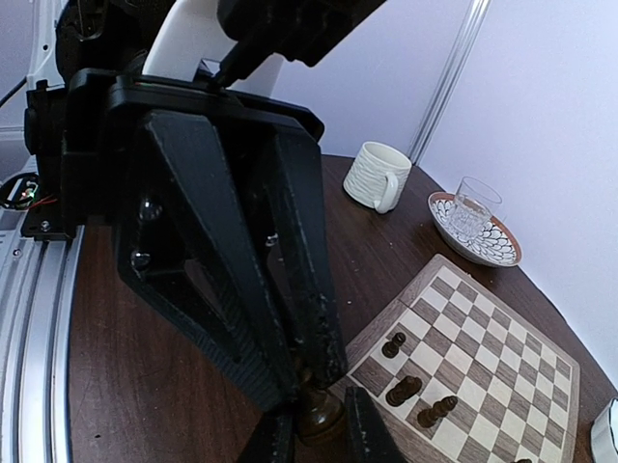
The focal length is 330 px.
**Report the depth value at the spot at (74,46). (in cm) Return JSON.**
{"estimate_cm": 13.7}

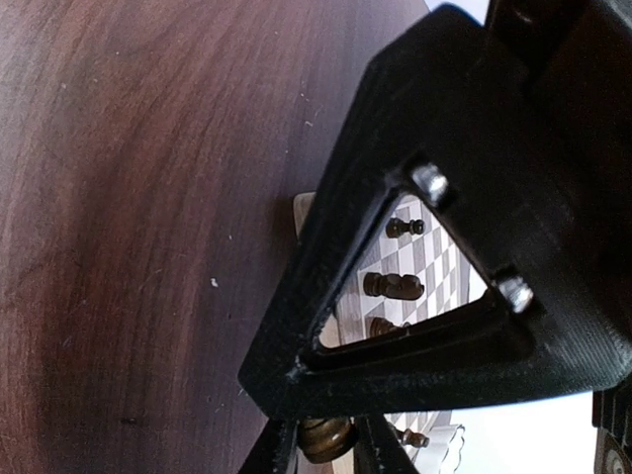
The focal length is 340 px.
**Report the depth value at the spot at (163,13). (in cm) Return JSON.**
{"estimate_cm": 12.7}

